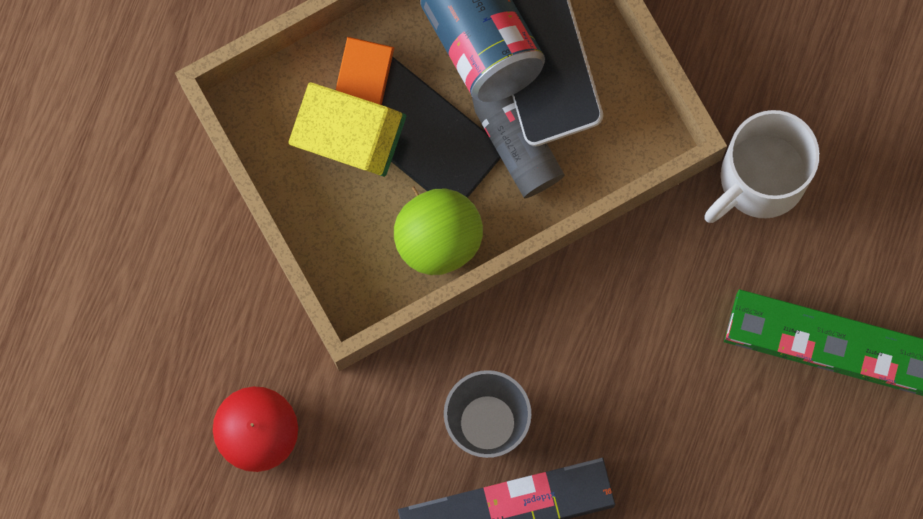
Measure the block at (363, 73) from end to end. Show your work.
Physical size ~ 5.2 cm
Opposite edges: (358, 97), (370, 42)
Size in pixels = sqrt((370 - 358)**2 + (97 - 42)**2) = 56 px
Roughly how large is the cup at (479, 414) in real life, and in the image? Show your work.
Physical size ~ 7.7 cm
Opposite edges: (443, 414), (531, 414)
Size in pixels = 531 - 443 = 88 px
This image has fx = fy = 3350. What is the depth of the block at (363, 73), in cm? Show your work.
Depth = focal length * physical size / size in pixels = 3350 * 5.2 / 56 = 311.1 cm
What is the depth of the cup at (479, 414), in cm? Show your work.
Depth = focal length * physical size / size in pixels = 3350 * 7.7 / 88 = 293.1 cm
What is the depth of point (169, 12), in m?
3.093
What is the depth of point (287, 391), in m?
3.042
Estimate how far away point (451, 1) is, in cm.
299.0
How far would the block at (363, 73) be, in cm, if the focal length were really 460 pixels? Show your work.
Depth = focal length * physical size / size in pixels = 460 * 5.2 / 56 = 42.7 cm
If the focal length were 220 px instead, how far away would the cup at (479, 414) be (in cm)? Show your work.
Depth = focal length * physical size / size in pixels = 220 * 7.7 / 88 = 19.2 cm
